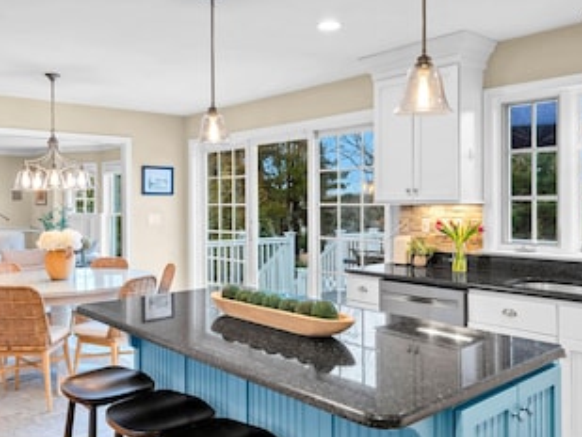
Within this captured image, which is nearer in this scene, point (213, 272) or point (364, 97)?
point (364, 97)

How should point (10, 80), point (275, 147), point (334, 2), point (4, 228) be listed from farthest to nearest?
point (4, 228), point (275, 147), point (10, 80), point (334, 2)

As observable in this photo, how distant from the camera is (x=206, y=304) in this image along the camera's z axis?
2716mm

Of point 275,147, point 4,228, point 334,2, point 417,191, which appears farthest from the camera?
point 4,228

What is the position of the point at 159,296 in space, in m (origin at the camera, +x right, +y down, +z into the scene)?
(-0.65, 0.38, 2.94)

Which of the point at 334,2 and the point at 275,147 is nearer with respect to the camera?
the point at 334,2

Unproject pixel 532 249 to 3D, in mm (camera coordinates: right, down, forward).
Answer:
(1493, 188, 3804)

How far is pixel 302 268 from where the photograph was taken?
18.4ft

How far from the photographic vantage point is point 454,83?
12.5 ft

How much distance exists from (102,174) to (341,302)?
5.93 metres

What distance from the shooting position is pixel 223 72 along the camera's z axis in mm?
4748

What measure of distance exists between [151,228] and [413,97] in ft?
16.6

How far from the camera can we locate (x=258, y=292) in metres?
2.39

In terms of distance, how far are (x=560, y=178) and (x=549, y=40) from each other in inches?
33.0

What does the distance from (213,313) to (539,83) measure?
250cm

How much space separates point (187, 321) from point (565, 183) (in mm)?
2492

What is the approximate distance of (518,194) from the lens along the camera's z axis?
12.9ft

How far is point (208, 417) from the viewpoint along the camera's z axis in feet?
7.11

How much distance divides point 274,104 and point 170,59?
64.6 inches

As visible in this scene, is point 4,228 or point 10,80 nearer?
point 10,80

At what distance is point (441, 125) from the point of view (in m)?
3.93

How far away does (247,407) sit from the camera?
7.35 ft

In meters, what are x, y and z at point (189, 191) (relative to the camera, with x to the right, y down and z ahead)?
(-1.18, -0.32, 6.91)
